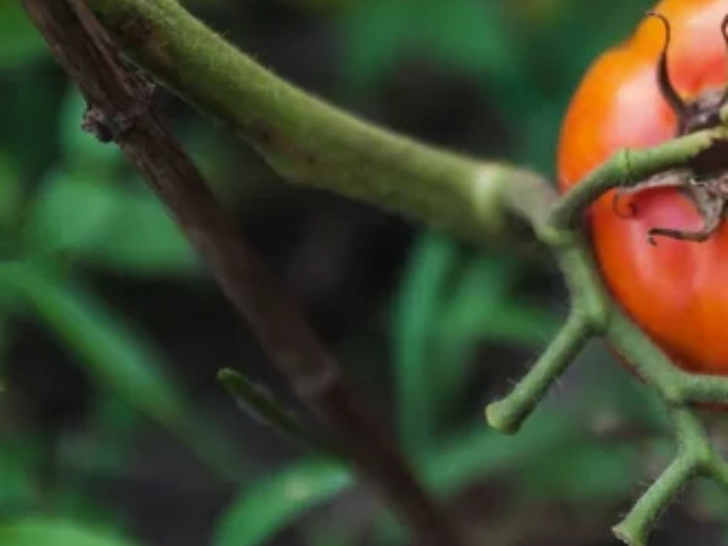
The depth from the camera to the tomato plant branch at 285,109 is 12.3 inches.
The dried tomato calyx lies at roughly 11.7 inches from the camera.
